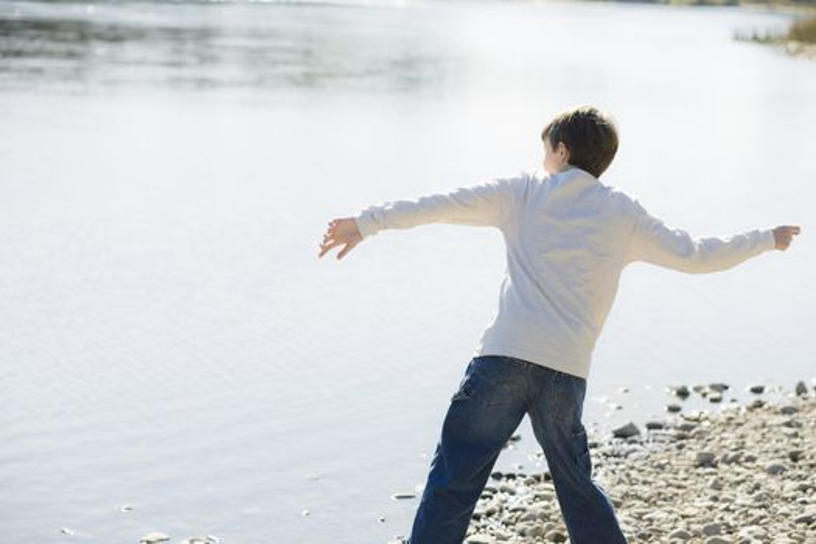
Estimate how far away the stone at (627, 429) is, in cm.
916.4
